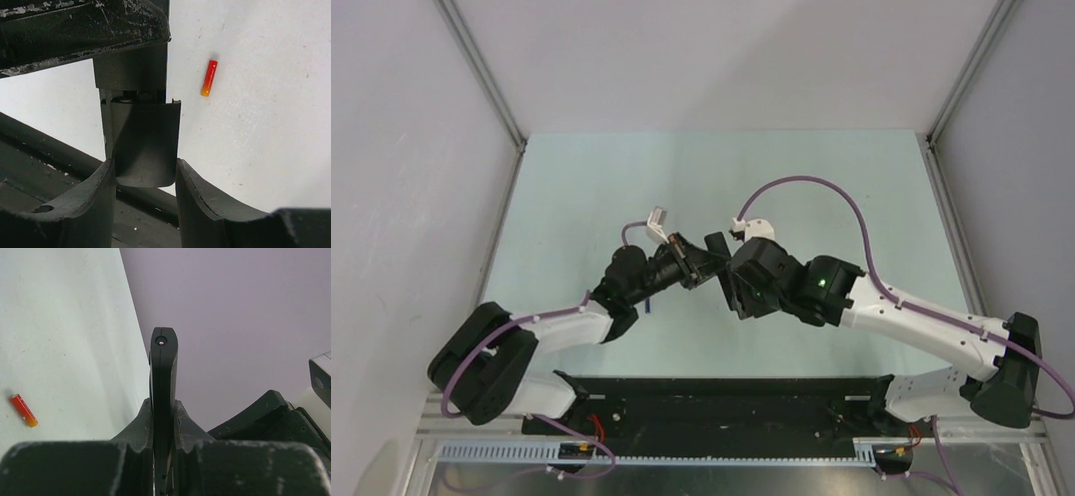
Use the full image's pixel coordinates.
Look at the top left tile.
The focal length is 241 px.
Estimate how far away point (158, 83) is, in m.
0.121
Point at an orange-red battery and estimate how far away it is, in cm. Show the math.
Pixel: (209, 78)
Edge pixels: (204, 96), (213, 60)
Size in the image = √((213 - 204)² + (96 - 60)²) = 37 px
Real size ≈ 4.3 cm
Depth = focal length × real size / size in the image = 241 × 4.3 / 37 = 28.0 cm
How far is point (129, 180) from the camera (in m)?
0.149
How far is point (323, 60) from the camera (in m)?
0.270
